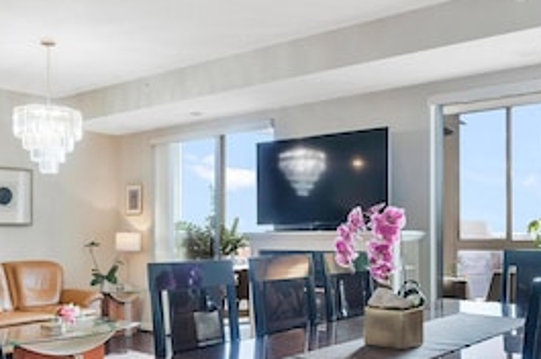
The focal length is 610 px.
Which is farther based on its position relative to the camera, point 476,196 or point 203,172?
point 203,172

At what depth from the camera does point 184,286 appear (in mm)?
2265

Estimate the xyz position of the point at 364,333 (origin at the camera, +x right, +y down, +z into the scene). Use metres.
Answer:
(0.35, 0.58, 2.27)

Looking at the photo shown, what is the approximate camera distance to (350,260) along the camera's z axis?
218cm

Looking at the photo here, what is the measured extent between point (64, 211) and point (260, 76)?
311 cm

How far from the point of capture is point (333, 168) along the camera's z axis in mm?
5368

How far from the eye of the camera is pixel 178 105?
5747 mm

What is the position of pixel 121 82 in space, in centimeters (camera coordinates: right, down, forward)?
(-150, -95, 607)

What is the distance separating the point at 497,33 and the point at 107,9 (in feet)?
8.08

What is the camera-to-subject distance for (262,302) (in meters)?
2.62

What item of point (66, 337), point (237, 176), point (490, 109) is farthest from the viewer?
point (237, 176)

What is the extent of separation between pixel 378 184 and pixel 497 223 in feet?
3.60

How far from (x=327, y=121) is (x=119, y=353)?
2893 mm

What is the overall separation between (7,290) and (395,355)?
15.7ft

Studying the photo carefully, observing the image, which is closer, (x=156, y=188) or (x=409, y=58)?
(x=409, y=58)

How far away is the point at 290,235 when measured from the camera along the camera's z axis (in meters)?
5.77

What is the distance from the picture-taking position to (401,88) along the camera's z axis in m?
5.17

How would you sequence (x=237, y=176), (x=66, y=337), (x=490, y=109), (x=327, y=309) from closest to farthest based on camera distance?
(x=327, y=309) → (x=66, y=337) → (x=490, y=109) → (x=237, y=176)

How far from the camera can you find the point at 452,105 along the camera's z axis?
4960 mm

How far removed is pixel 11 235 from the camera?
6.27 m

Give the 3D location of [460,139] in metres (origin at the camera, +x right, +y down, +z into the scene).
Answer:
(1.62, -0.32, 5.38)

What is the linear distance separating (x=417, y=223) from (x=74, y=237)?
3.95 meters

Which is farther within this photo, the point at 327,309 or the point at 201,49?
the point at 201,49
